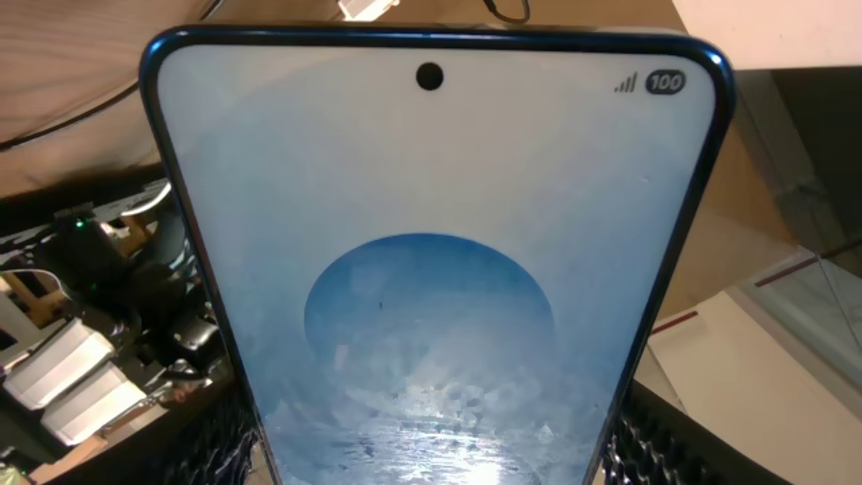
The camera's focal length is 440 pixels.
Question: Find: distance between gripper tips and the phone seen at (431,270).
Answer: 34 millimeters

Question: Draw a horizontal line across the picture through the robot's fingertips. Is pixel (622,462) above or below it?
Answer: below

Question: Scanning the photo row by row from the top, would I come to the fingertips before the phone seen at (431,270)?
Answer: no

